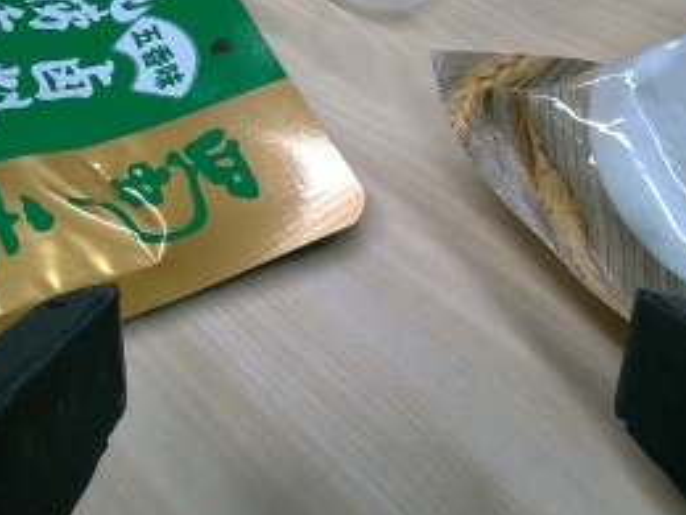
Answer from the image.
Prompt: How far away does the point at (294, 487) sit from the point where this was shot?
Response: about 122 mm

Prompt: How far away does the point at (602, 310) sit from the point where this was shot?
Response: about 152 mm

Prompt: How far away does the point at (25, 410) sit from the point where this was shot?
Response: about 61 mm

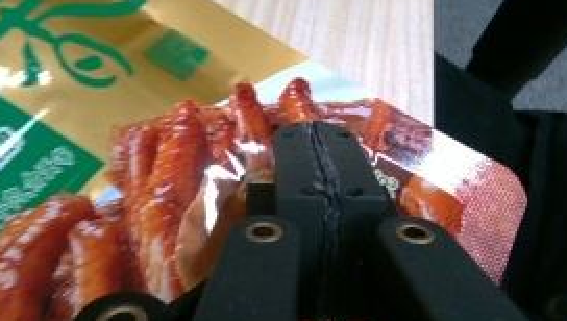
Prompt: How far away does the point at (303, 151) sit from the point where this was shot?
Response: about 90 mm

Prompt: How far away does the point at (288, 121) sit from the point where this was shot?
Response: about 119 mm

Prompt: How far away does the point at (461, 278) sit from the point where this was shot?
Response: about 62 mm

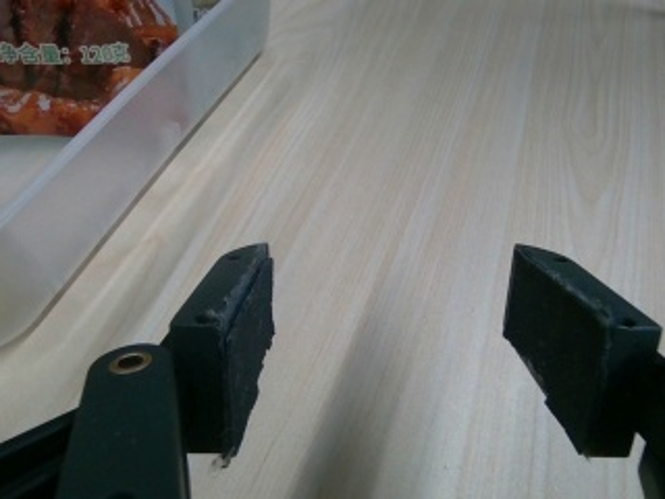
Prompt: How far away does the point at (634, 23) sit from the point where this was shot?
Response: about 313 mm

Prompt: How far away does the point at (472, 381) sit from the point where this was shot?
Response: about 155 mm

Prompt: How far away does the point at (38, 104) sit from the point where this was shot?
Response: about 182 mm

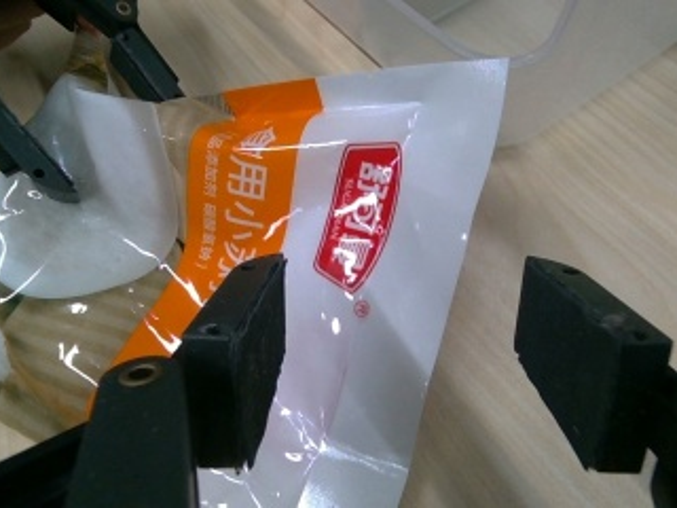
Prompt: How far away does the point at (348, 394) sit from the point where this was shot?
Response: about 143 mm

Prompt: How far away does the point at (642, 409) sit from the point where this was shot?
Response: about 67 mm

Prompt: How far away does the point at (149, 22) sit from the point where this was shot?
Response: about 265 mm

